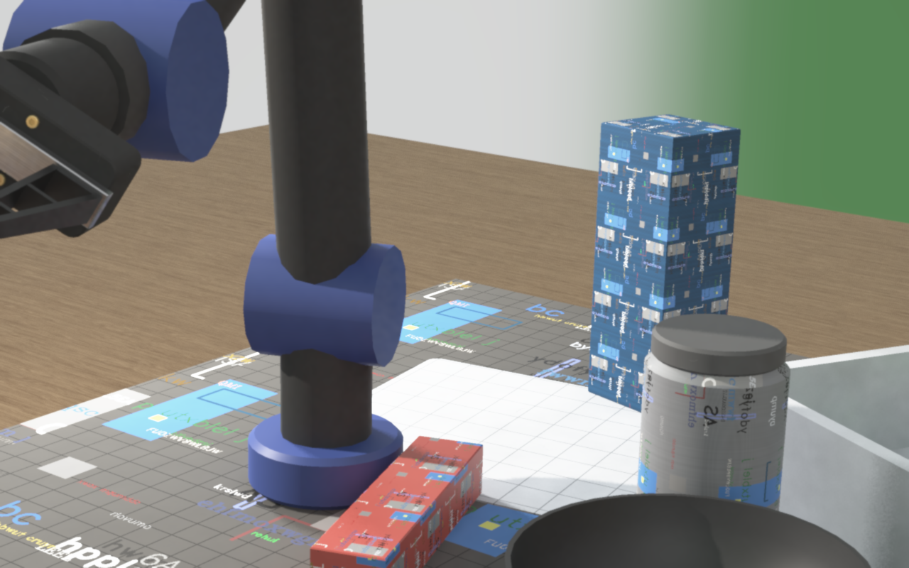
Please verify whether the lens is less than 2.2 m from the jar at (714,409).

yes

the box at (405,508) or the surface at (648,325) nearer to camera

the box at (405,508)

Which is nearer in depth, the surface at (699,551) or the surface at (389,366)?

the surface at (699,551)

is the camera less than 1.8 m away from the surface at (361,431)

yes

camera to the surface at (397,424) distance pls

1.20 m

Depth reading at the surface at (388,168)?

6.41 m

